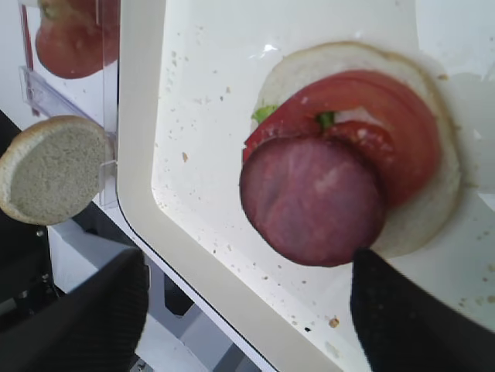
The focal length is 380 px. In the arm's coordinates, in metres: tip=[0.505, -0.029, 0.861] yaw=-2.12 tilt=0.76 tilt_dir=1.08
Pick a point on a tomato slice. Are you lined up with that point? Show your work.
Tomato slice: at (387, 125)
Where the gripper would land if lowered vertically: (319, 230)
Error right in the image ≈ 0.014 m
Error up in the image ≈ 0.041 m
Image right, in the arm's axes = (cos(yaw), sin(yaw)) = (cos(-2.12), sin(-2.12)) = (-0.522, -0.853)
Image up, in the arm's axes = (-sin(yaw), cos(yaw)) = (0.853, -0.522)
Move = error right × image right + error up × image up = 0.014 × (-0.522, -0.853) + 0.041 × (0.853, -0.522) = (0.028, -0.033) m
New position = tip + move = (0.505, -0.029) + (0.028, -0.033) = (0.533, -0.062) m
Distance to move = √(0.028² + (-0.033)²) = 0.043 m
Lined up (within 0.02 m)? 0.043 ≥ 0.02, so no
